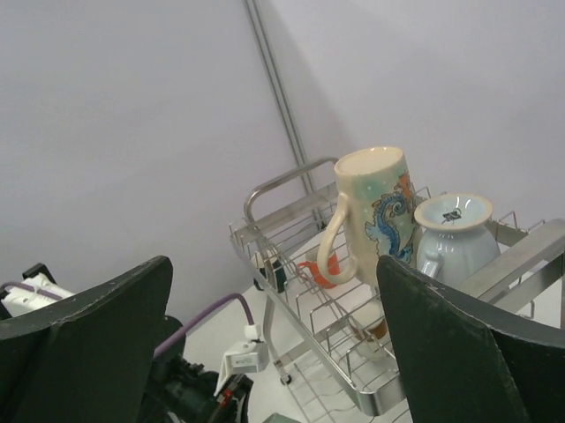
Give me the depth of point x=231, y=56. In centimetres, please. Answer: 95.2 centimetres
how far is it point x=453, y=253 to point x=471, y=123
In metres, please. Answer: 0.522 metres
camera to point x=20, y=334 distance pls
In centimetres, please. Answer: 6.6 centimetres
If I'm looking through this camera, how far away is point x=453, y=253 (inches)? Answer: 11.9 inches
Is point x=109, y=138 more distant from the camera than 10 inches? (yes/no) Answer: yes
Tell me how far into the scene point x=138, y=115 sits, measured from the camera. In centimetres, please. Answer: 83.5 centimetres
